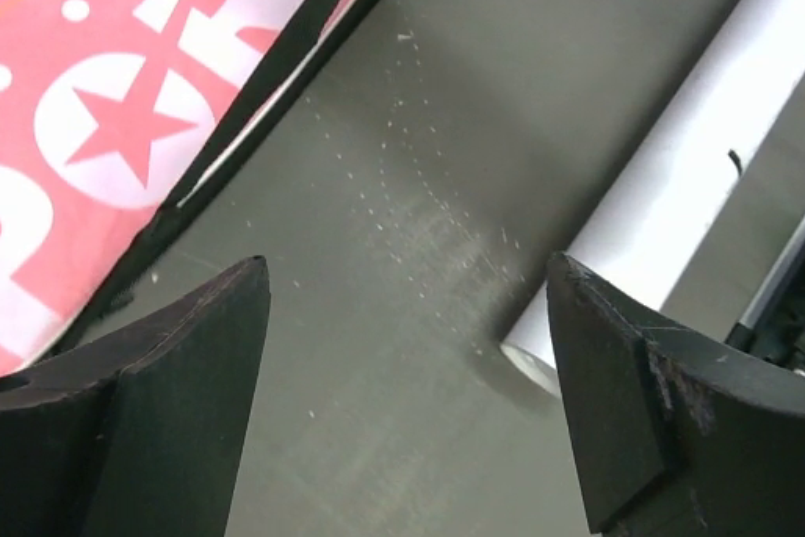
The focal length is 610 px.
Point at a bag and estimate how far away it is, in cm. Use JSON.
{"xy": [82, 83], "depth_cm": 36.5}
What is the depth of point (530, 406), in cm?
39.3
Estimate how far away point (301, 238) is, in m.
0.388
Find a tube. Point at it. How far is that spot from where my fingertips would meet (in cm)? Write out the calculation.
Where the fingertips would meet: pixel (405, 272), depth ≈ 14.9 cm
Tube: pixel (707, 146), depth ≈ 38.7 cm
Forward = object depth - fingertip depth = 38.7 - 14.9 = 23.8 cm
Right of the fingertips ≈ 19.4 cm
Down from the fingertips ≈ -4.9 cm
Straight-line distance = sqrt(forward^2 + right^2 + down^2) = sqrt(23.8^2 + 19.4^2 + (-4.9)^2) = 31.1 cm
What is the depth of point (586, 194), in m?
0.432
